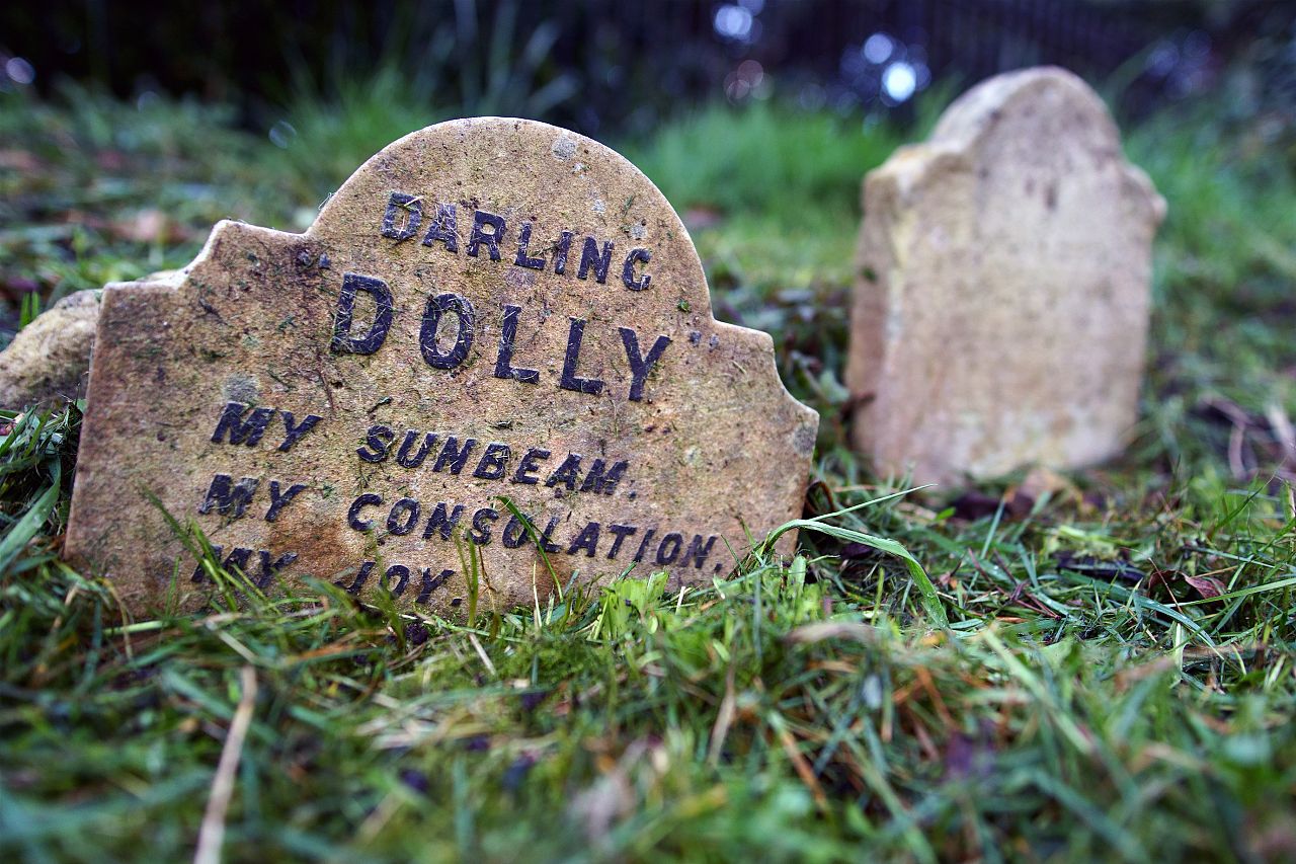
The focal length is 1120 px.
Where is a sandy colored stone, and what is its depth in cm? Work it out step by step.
Position in the image: (315, 368)
Edge pixels: (87, 419), (772, 362)
Apparent size = sqrt((772 - 87)**2 + (419 - 362)**2) = 687 px
True size ~ 29.0 cm
Depth = focal length * true size / apparent size = 1120 * 29.0 / 687 = 47.3 cm
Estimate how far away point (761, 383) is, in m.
0.514
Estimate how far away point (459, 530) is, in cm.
48.2
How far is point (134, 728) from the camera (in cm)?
37.2
